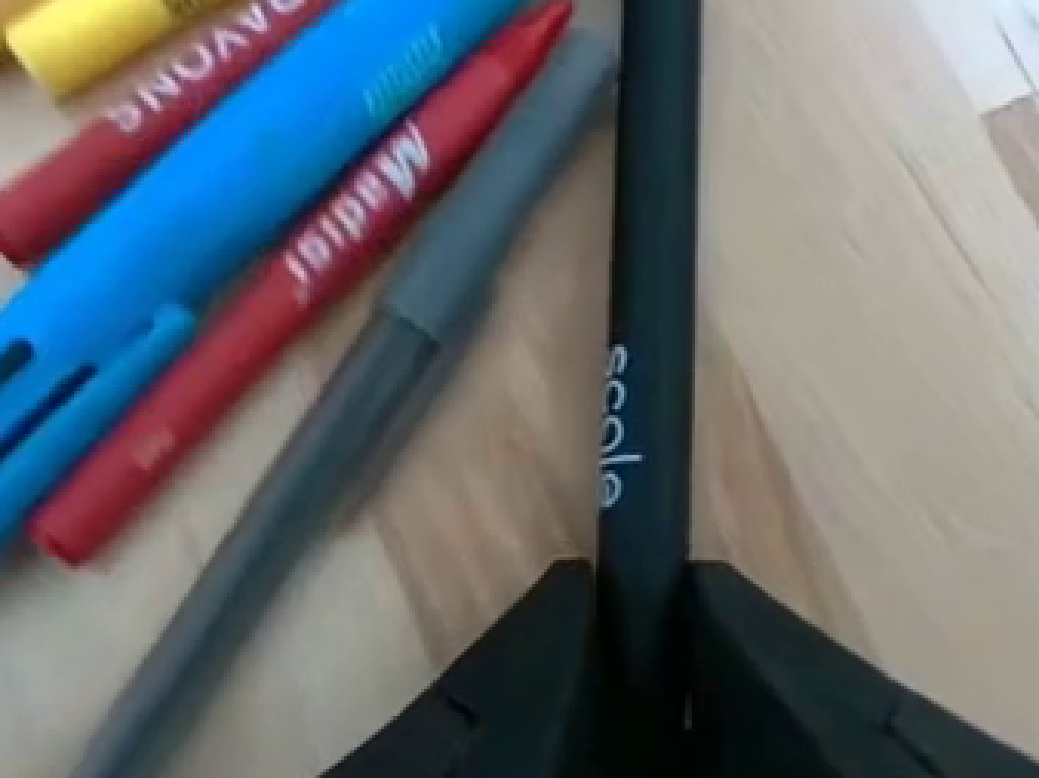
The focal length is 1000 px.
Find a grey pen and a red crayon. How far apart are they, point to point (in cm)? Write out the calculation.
Grey pen: at (413, 339), depth ≈ 8.5 cm
Red crayon: at (345, 235), depth ≈ 8.5 cm
Difference in the image plane ≈ 1.1 cm
Depth difference = 8.5 − 8.5 = 0.0 cm
Total distance = √(difference in the image plane² + depth difference²) = √(1.1² + 0.0²) = 1.1 cm
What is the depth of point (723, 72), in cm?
9.1
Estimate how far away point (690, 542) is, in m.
0.087
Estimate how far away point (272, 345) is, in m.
0.084
